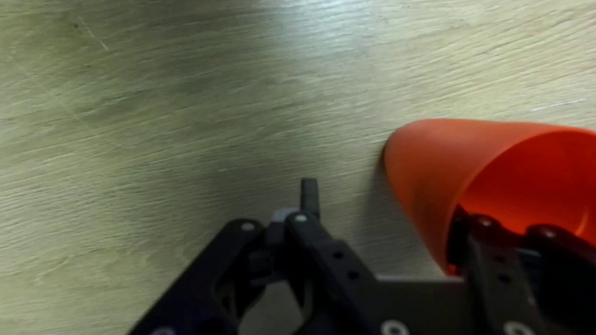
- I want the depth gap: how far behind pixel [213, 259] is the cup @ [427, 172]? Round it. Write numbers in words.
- Six centimetres.
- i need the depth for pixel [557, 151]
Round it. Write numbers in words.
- Seventeen centimetres.
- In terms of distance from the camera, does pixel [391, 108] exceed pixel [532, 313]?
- Yes.
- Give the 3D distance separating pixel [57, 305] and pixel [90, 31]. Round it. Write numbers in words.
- Twenty-one centimetres.
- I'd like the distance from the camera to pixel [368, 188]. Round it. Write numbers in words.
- Twenty-seven centimetres.
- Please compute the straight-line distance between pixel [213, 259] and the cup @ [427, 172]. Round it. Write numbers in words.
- Eleven centimetres.
